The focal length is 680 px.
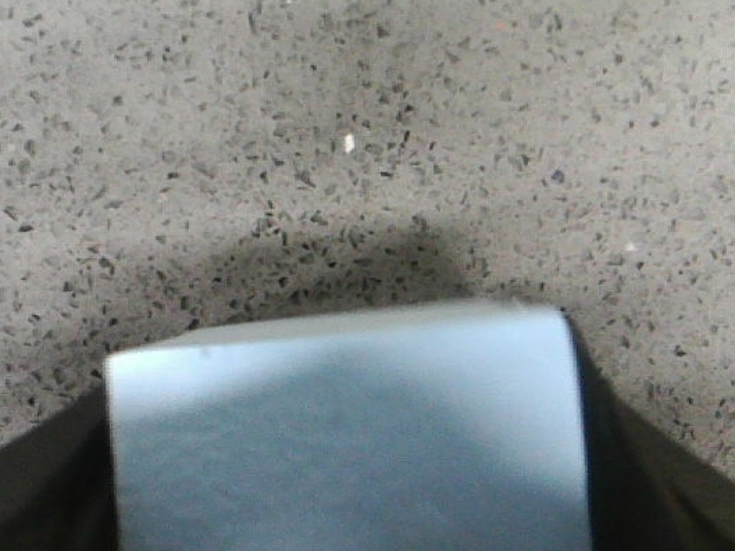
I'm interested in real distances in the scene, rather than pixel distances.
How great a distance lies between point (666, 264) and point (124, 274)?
0.381 ft

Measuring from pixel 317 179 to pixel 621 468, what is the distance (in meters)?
0.084

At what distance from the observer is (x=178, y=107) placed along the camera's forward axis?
0.145 m

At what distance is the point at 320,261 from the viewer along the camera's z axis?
146 mm

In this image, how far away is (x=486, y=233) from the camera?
0.147 m

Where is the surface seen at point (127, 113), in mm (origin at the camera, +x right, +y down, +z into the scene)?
(-51, -35, 145)

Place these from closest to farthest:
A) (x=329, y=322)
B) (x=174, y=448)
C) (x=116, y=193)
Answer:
(x=174, y=448)
(x=329, y=322)
(x=116, y=193)

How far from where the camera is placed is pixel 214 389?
8.5 cm

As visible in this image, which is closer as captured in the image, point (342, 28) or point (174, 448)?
point (174, 448)

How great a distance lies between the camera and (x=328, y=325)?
107mm

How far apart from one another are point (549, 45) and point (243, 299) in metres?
0.086

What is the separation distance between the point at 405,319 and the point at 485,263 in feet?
0.169

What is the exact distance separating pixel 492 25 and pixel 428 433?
0.098m

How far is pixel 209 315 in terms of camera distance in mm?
145

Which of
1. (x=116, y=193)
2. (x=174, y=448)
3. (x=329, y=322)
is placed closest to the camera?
(x=174, y=448)

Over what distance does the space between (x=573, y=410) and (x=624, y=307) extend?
0.069 meters

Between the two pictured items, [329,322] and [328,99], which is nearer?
[329,322]

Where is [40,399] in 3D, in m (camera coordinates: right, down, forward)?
(-0.068, 0.026, 0.144)

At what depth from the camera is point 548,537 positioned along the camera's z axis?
87mm

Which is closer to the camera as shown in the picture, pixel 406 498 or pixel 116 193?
pixel 406 498

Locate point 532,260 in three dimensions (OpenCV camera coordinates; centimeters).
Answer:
(3.6, -0.3, 14.7)

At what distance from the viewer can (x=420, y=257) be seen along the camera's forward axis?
147mm

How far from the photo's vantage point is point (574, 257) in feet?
0.485
